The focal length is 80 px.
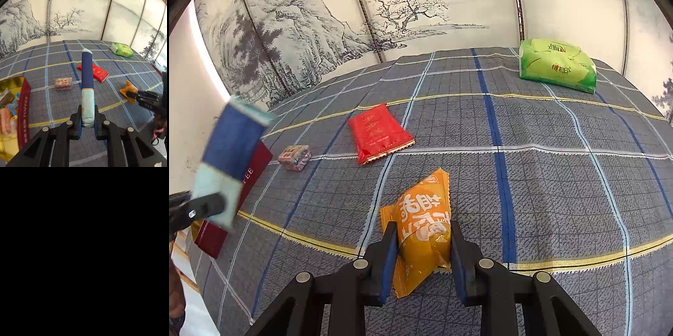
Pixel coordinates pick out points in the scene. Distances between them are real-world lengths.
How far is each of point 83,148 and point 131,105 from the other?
19.2 cm

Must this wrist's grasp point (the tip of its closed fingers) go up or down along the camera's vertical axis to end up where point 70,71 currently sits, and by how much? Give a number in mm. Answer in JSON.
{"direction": "up", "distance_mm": 86}

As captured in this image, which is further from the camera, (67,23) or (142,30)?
(142,30)

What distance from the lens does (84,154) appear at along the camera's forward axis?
121mm

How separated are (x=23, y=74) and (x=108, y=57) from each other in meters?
0.413

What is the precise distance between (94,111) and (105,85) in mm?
178

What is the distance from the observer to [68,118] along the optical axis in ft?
0.573

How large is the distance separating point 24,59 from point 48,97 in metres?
0.293

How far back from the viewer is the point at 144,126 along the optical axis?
0.544ft

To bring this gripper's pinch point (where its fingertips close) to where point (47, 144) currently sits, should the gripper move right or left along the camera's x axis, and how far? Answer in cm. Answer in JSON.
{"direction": "left", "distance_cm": 4.0}

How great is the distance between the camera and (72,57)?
1.139 feet

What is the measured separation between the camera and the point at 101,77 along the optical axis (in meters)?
0.265

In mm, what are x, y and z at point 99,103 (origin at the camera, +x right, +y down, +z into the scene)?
(43, 56, 210)

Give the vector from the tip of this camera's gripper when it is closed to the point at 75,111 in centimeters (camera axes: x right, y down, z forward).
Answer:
(-2.8, 2.9, 6.1)

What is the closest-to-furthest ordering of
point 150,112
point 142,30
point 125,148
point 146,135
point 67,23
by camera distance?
point 125,148
point 146,135
point 150,112
point 67,23
point 142,30

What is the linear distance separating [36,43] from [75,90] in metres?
0.589

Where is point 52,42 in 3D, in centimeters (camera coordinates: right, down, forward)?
(-21.7, -27.8, 45.9)

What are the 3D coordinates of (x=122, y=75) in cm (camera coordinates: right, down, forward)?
(16.4, -3.4, 30.6)

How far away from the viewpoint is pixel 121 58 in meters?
0.410

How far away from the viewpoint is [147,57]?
1.051 m

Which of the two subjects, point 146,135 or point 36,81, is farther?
point 36,81

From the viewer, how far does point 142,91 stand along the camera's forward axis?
0.209m

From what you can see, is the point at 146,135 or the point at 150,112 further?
the point at 150,112

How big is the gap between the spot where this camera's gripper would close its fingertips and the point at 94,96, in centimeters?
10.0

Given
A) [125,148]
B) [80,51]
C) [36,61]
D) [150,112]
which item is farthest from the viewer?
[80,51]

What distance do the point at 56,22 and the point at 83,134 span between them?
2.300 ft

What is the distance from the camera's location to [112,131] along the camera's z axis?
0.059 m
